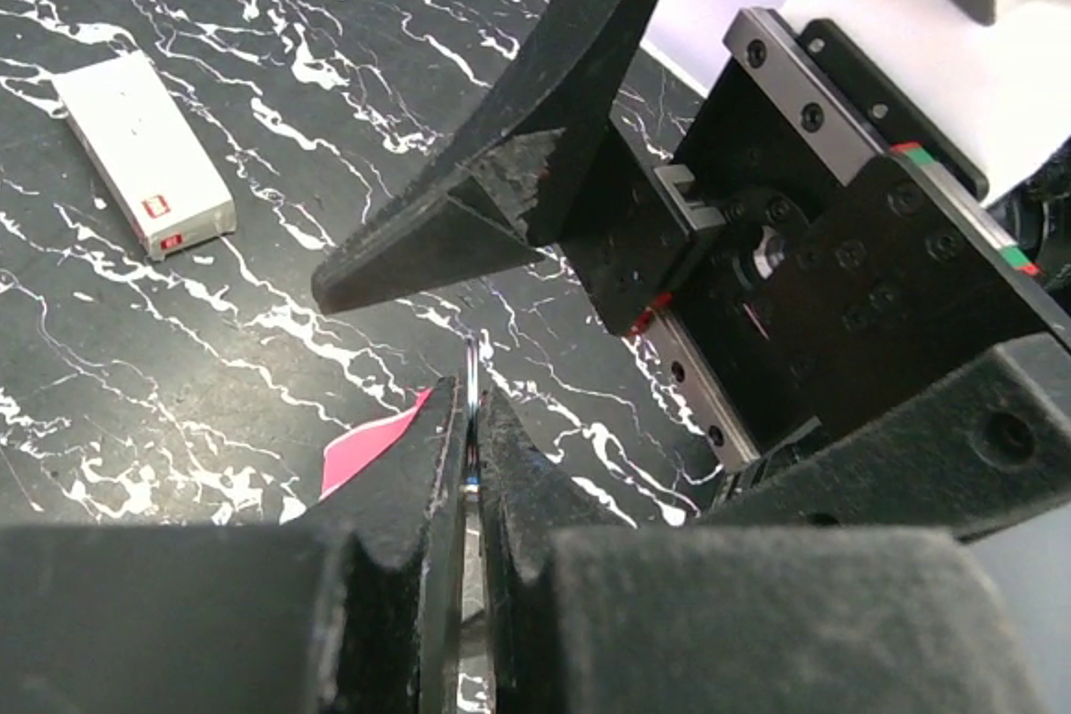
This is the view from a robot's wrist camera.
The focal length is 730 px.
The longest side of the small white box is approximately twelve centimetres.
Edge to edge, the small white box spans six centimetres.
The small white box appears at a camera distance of forty-two centimetres.
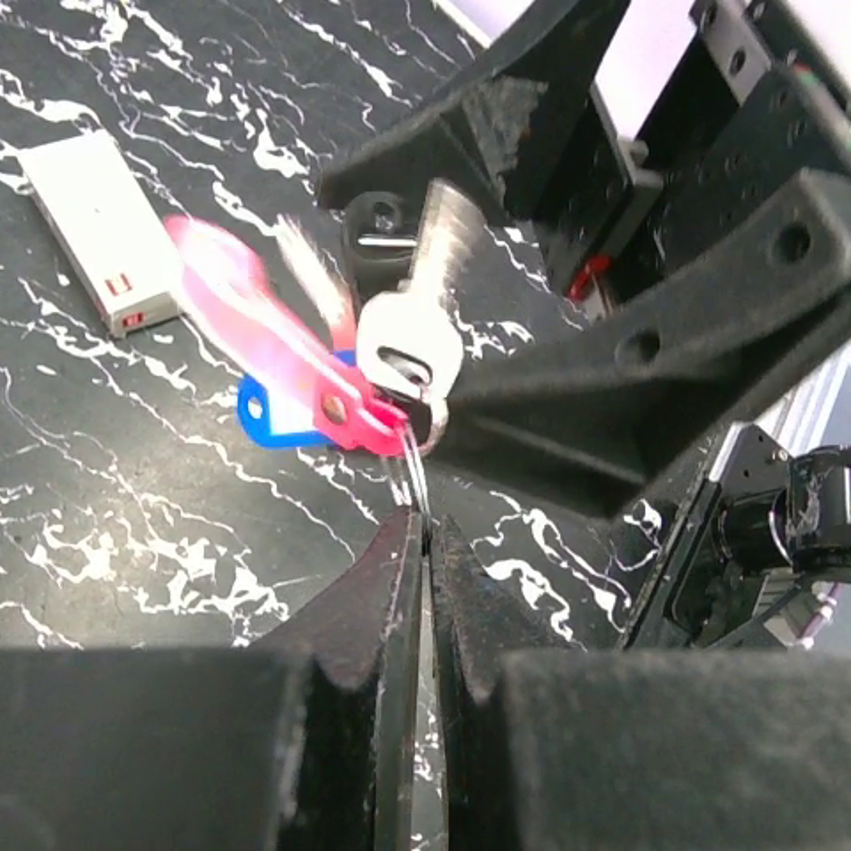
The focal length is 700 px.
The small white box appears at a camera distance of forty-one centimetres.
